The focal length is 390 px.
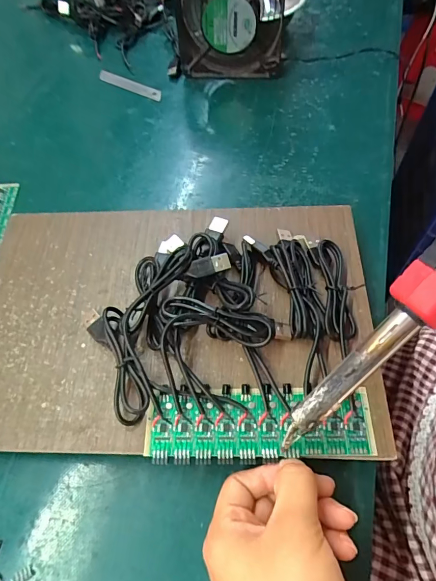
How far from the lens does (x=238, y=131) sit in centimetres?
44.4

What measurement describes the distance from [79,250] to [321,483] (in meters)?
0.251

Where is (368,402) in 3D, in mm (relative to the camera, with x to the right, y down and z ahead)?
(97, 72, 251)

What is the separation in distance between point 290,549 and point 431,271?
14.9cm

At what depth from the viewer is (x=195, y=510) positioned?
254 mm

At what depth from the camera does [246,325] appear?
0.884ft

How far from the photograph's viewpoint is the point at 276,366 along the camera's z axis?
26.7 cm

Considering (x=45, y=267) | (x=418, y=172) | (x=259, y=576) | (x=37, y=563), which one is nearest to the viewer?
(x=259, y=576)

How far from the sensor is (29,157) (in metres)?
0.438

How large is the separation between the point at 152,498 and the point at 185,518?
25 mm

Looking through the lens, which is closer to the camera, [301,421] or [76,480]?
[301,421]

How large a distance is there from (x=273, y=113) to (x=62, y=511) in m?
0.433

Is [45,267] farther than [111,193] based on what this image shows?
No

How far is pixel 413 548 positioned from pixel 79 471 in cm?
26.7

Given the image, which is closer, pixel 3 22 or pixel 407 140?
pixel 3 22

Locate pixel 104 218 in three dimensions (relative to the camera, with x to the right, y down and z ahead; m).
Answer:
(-0.100, -0.063, 0.347)

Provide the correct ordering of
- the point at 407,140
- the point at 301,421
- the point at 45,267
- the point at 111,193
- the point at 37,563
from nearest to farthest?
the point at 301,421 < the point at 37,563 < the point at 45,267 < the point at 111,193 < the point at 407,140

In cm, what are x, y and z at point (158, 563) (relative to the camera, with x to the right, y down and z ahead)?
(-3.7, 16.9, 23.9)

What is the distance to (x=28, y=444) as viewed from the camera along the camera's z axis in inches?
9.95

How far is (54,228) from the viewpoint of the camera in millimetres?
344

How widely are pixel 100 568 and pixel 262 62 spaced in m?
0.513

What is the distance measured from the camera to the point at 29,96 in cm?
50.0

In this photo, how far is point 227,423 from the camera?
249mm
